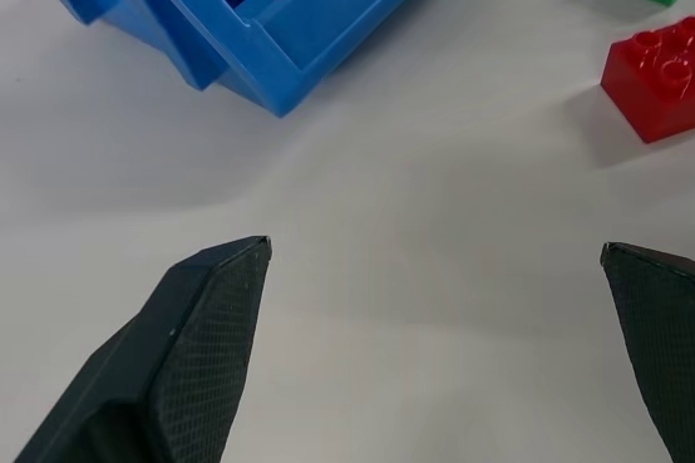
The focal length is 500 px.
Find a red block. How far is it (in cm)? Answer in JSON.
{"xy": [673, 78], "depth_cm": 16.0}
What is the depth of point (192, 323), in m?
0.065
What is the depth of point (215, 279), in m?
0.073
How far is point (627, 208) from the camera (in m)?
0.159
